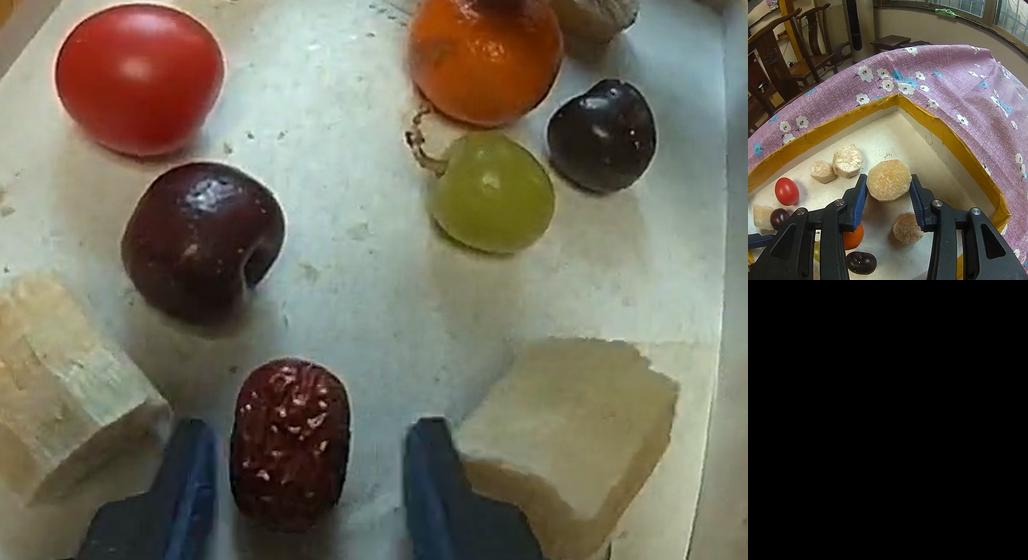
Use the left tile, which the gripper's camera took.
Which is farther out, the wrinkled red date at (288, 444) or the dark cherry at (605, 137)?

dark cherry

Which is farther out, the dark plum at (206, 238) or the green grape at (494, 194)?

green grape

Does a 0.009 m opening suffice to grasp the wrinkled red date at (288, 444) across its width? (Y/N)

N

